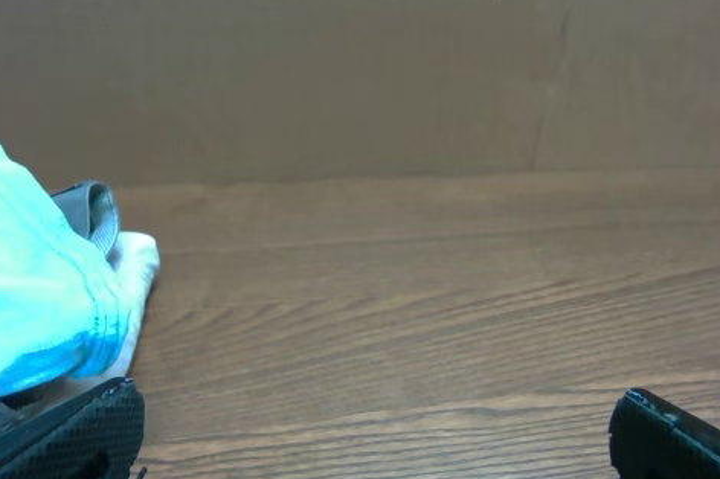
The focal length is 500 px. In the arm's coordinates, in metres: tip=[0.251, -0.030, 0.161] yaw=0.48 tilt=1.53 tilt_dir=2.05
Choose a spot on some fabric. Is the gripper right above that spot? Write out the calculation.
Fabric: pixel (11, 305)
Spot straight below the gripper: below the image
Gap right in the image ≈ -0.150 m
Gap up in the image ≈ 0.096 m
Image right, in the arm's axes = (cos(yaw), sin(yaw)) = (cos(0.48), sin(0.48)) = (0.887, 0.462)
Image up, in the arm's axes = (-sin(yaw), cos(yaw)) = (-0.462, 0.887)
Move = gap right × image right + gap up × image up = -0.150 × (0.887, 0.462) + 0.096 × (-0.462, 0.887) = (-0.177, 0.016) m
Target = tip + move = (0.251, -0.030) + (-0.177, 0.016) = (0.074, -0.014) m
Distance to move = √((-0.177)² + 0.016²) = 0.178 m
Lined up (within 0.02 m)? 0.178 ≥ 0.02, so no
